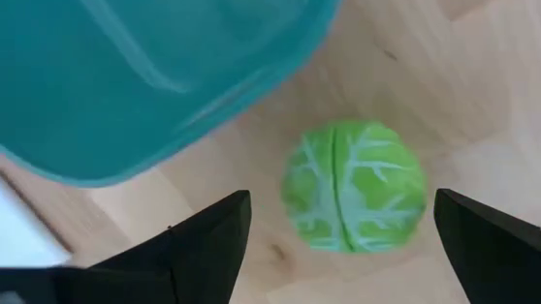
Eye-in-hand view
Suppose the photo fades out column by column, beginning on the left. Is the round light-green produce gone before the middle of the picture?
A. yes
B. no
B

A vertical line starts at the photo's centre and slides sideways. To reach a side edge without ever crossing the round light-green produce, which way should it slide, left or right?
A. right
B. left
B

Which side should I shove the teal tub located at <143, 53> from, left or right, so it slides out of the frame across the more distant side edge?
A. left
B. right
A

